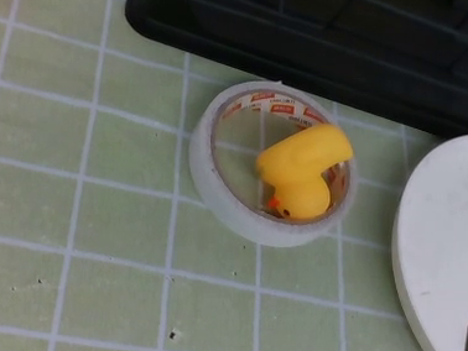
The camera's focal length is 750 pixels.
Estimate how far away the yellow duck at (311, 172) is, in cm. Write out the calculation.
Actual size ≈ 4.7 cm
Opposite edges: (274, 191), (351, 152)
Apparent size = √((351 − 274)² + (191 − 152)²) = 86 px
Distance from the camera = focal length × actual size ÷ apparent size = 750 × 4.7 ÷ 86 = 41.0 cm
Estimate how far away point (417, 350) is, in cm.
40.8
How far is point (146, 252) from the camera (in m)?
0.375
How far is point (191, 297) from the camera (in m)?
0.372
